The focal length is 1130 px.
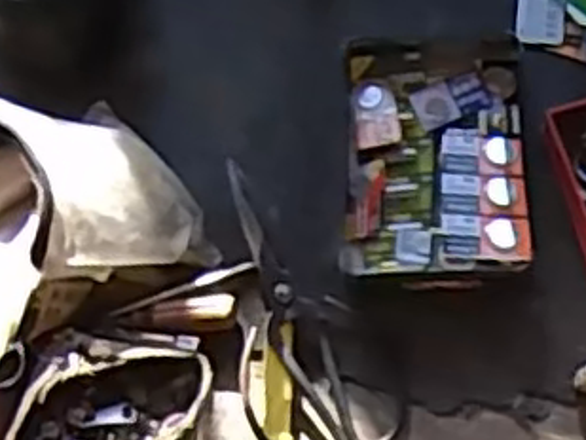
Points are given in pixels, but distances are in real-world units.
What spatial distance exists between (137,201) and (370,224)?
0.137 m

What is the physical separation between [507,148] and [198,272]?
20.3 cm

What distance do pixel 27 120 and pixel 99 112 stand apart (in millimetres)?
95

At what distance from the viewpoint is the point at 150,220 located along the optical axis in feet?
2.186

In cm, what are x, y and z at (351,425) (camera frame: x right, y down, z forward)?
(3.5, 11.9, 66.3)

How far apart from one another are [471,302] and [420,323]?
0.109 feet

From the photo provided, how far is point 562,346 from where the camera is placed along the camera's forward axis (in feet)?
2.158

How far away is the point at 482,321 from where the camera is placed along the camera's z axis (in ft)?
2.207

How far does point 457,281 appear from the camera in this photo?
664 mm

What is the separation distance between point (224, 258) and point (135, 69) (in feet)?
0.494

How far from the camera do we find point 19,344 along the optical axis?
2.022 ft

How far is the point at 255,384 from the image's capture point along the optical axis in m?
0.671

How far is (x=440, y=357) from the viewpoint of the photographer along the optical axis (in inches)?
26.49

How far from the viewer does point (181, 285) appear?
2.258 ft

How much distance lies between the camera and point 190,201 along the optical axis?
2.302 ft

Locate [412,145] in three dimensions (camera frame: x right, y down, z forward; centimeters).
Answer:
(7.4, -4.6, 69.1)

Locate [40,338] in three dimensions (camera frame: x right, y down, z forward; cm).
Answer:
(-13.4, 6.3, 63.5)
